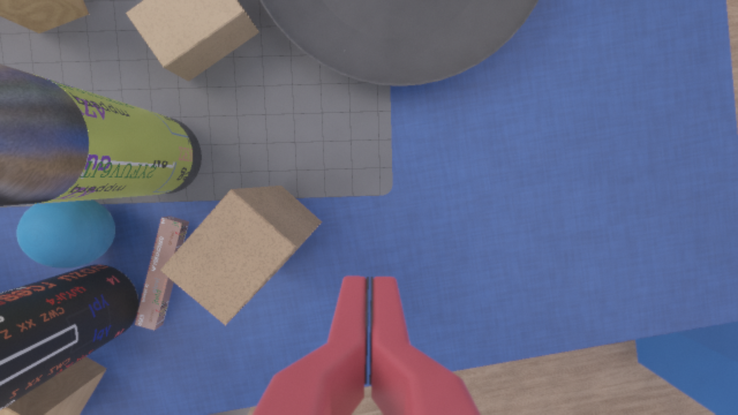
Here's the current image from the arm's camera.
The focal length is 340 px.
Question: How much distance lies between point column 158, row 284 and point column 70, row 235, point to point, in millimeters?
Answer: 71

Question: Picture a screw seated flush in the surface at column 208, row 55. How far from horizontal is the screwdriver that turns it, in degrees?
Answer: 0

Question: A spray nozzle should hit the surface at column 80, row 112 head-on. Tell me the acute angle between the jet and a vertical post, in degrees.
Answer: 89

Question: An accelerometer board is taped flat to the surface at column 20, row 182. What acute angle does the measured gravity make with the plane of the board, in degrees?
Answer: 26

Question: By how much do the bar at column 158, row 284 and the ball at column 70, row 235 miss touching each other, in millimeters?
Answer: 30

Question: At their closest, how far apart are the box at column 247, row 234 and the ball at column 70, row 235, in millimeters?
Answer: 90

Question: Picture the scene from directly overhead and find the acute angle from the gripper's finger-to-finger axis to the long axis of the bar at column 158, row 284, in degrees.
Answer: 74

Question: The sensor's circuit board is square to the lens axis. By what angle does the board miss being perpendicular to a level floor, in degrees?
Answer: 85

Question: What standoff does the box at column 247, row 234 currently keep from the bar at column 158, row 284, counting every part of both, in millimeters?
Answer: 42

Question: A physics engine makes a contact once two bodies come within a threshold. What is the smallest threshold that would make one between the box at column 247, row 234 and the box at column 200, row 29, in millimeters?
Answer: 113

